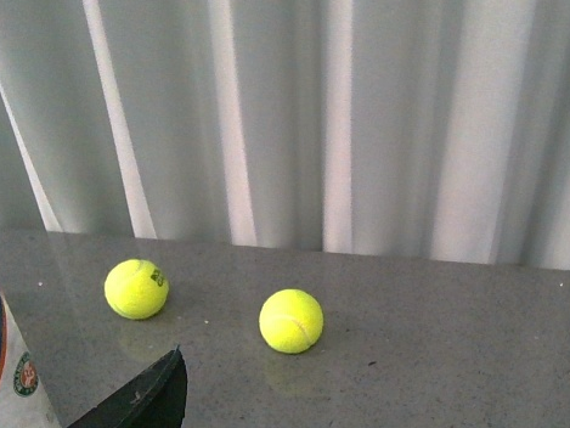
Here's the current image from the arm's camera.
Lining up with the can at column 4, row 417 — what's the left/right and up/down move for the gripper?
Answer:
8.1 in to the left, 6.0 in down.
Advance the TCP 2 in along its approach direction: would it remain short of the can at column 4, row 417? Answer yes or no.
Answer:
Yes.
